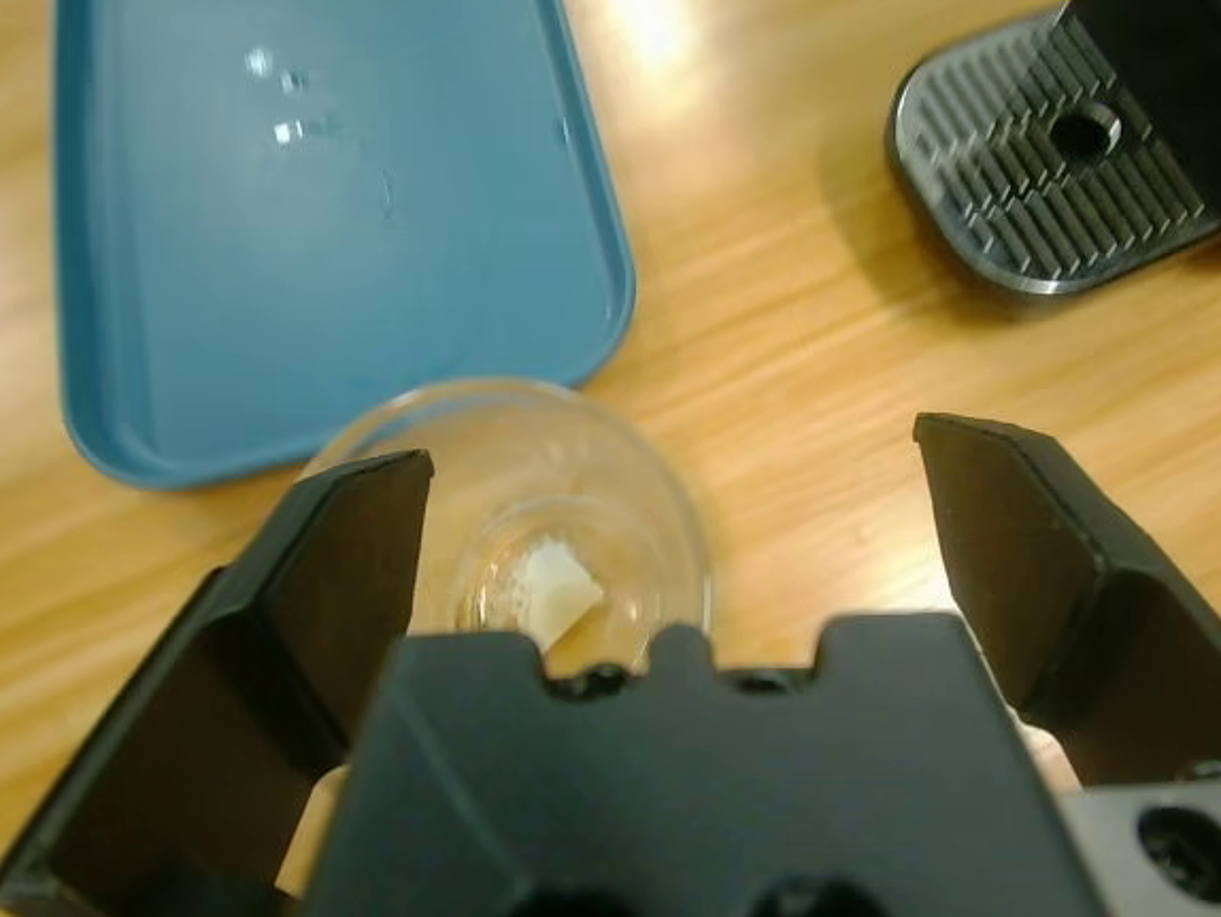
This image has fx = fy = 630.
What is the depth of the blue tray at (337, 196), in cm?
20.1
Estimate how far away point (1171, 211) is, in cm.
17.5
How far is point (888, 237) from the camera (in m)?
0.202
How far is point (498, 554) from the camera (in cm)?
18.3
